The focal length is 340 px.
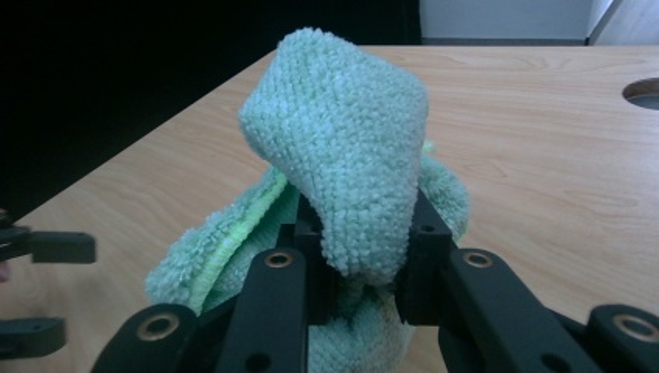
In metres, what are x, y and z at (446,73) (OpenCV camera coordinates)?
(0.135, -0.129, 0.386)

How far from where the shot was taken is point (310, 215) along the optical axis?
8.4cm

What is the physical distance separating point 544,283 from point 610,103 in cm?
18.8

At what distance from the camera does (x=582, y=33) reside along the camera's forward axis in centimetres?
135.4

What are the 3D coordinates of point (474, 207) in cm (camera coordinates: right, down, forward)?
(10.2, 1.5, 23.6)

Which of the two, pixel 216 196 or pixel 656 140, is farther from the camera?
pixel 216 196

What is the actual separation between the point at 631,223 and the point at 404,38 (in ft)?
5.386

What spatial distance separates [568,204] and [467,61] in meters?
0.236

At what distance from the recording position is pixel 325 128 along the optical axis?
7.8 cm

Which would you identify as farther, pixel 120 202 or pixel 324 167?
pixel 120 202

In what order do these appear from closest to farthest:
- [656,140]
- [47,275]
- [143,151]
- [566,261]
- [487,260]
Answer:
[487,260] → [566,261] → [656,140] → [47,275] → [143,151]

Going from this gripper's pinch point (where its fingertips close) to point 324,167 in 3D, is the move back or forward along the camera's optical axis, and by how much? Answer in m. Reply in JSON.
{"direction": "back", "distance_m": 0.036}

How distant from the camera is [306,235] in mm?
75

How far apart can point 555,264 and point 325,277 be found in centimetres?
17.3

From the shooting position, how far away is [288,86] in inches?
3.21

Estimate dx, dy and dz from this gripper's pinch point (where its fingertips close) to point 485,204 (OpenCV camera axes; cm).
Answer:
(10.1, 0.6, 12.3)

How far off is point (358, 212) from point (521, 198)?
20.2 centimetres

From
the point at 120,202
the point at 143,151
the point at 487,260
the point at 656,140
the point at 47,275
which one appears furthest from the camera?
the point at 143,151

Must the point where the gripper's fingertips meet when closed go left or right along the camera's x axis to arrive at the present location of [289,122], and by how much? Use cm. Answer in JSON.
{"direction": "left", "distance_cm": 1.8}

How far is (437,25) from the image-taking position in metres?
1.696

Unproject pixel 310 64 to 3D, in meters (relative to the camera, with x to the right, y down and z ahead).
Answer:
(-0.005, -0.030, 0.082)

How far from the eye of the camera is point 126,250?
1.029 ft

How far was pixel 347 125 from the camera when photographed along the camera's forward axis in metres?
0.077

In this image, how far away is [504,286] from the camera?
0.062 meters

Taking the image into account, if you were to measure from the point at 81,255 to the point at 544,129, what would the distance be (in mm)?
377

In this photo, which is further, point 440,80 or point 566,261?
point 440,80

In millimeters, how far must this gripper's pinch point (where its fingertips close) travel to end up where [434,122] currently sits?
241
